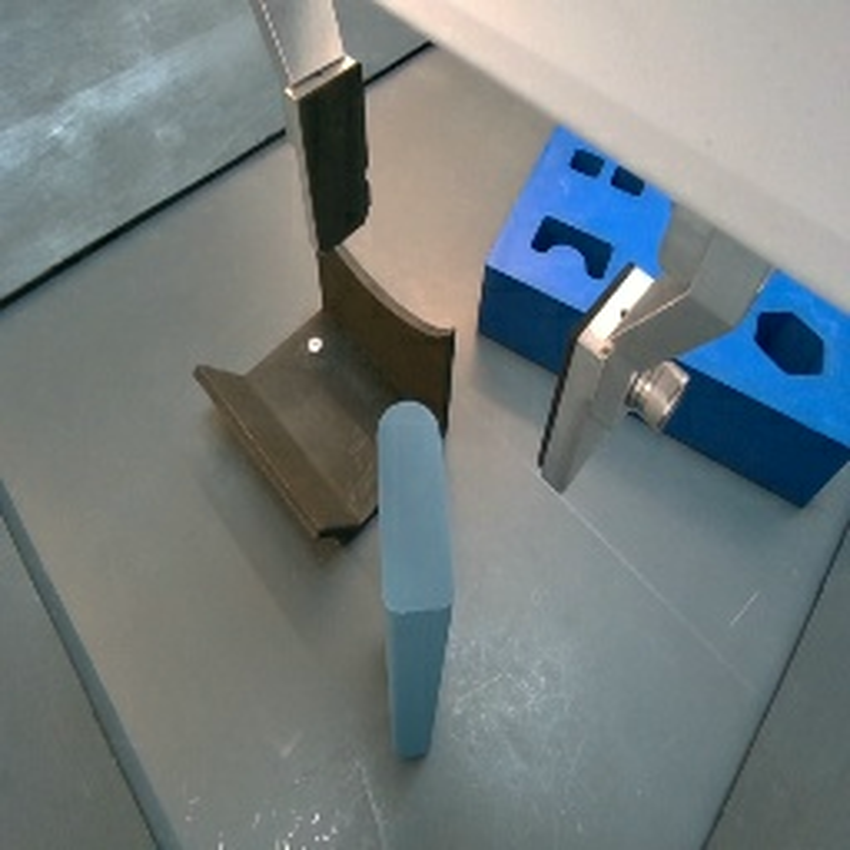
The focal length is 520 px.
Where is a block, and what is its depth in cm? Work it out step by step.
Location: (416, 582)
Edges: (382, 580), (448, 577)
Apparent size = sqrt((448 - 382)**2 + (580 - 577)**2) = 66 px
True size ~ 1.8 cm
Distance from the camera = focal length * true size / apparent size = 520 * 1.8 / 66 = 14.2 cm
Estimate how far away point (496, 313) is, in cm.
36.3
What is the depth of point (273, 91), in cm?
47.9
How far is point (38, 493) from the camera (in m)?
0.316
